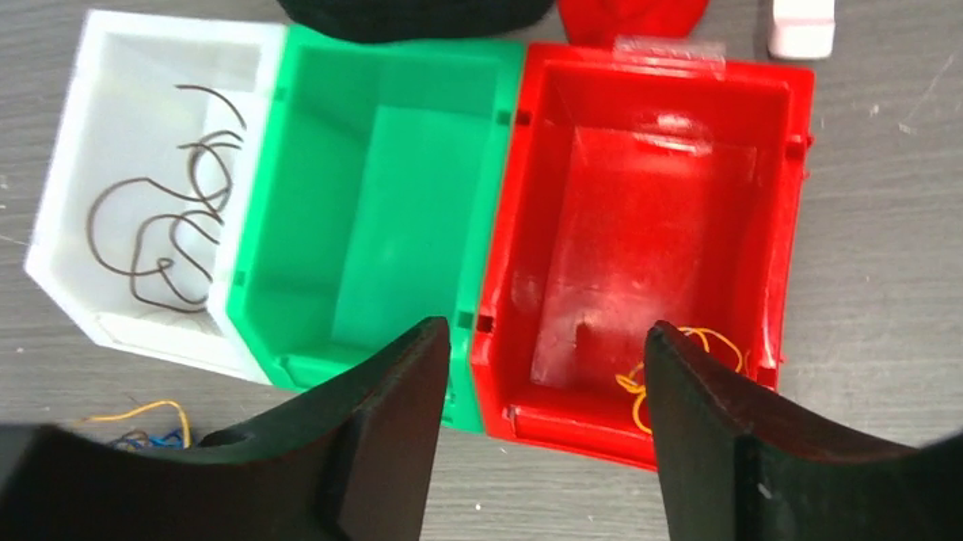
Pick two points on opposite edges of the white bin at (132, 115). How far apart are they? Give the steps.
True size: about 18.2 cm
Edge pixels: (144, 353), (170, 18)
Size in the image = sqrt((170 - 144)^2 + (353 - 18)^2) = 336 px
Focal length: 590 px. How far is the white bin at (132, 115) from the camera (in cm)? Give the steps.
Distance from the camera = focal length * true size / size in the image = 590 * 18.2 / 336 = 32.0 cm
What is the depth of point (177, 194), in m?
0.355
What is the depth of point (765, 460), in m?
0.066
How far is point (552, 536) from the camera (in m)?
0.307
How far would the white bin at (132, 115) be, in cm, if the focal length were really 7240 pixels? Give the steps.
Distance from the camera = focal length * true size / size in the image = 7240 * 18.2 / 336 = 392.2 cm
